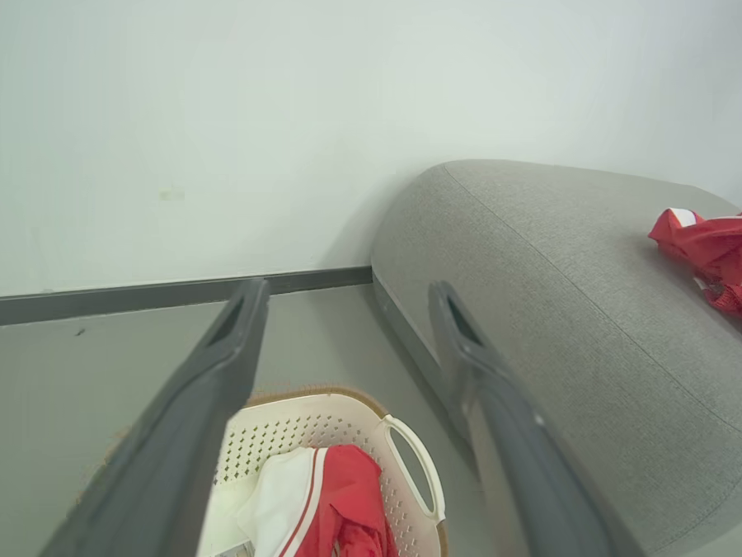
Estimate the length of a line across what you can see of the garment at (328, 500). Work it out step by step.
True span ≈ 15.0 cm
Opposite edges: (247, 500), (382, 500)
Apparent span = 382 − 247 = 135 px
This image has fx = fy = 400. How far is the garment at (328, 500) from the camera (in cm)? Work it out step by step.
Distance = focal length × true span ÷ apparent span = 400 × 15.0 ÷ 135 = 44.4 cm
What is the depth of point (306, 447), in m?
0.504
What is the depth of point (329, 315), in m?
0.755
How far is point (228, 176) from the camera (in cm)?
55.5
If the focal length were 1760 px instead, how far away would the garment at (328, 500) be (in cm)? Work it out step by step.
Distance = focal length × true span ÷ apparent span = 1760 × 15.0 ÷ 135 = 195.6 cm
